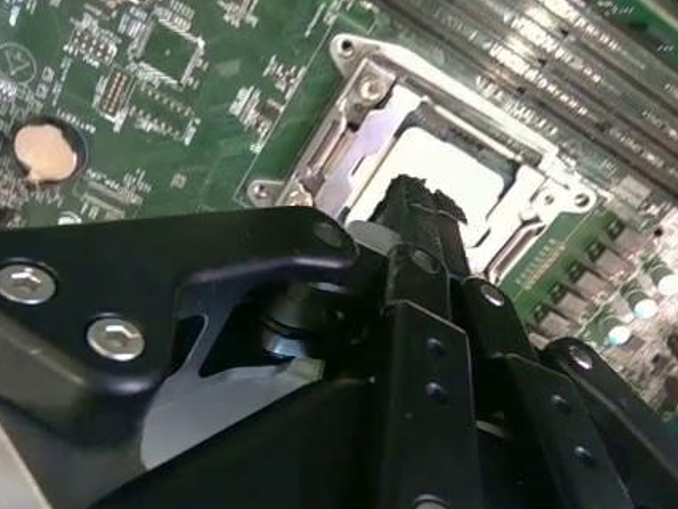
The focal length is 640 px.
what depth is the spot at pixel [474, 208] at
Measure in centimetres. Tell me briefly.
Approximately 20.8 centimeters.
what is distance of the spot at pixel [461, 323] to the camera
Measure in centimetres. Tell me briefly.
Roughly 11.5 centimeters from the viewpoint.
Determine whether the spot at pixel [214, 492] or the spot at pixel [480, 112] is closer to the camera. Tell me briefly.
The spot at pixel [214, 492], by the look of it.
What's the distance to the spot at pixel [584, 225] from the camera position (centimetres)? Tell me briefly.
I'd say 21.6 centimeters.
